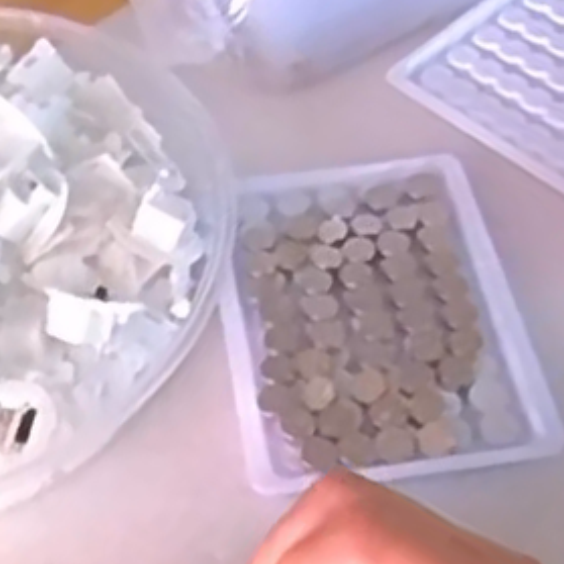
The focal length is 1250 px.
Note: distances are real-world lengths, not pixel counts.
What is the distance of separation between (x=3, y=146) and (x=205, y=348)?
9.9 cm

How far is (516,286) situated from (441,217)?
3.8 cm

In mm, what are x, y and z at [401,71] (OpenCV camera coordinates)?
(45, -80, 477)

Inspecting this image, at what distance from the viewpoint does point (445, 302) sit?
0.43m

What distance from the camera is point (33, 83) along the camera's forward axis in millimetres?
468

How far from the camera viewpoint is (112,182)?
0.44 m

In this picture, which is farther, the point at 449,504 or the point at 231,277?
the point at 231,277

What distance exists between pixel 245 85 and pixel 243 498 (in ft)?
0.60

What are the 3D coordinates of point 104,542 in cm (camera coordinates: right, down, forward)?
(-5.5, 7.9, 38.9)

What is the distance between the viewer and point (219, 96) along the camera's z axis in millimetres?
495

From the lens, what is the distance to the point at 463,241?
445mm

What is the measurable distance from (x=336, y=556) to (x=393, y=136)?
28.4 centimetres

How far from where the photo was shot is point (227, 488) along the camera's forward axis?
398mm

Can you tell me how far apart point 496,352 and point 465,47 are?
5.33 inches

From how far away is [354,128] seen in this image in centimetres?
52.8

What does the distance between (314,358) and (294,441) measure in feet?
0.10

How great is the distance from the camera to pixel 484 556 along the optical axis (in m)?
0.29

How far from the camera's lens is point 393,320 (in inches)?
16.63

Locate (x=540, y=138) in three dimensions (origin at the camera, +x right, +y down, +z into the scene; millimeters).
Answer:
(93, -52, 460)

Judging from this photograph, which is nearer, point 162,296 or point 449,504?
point 449,504
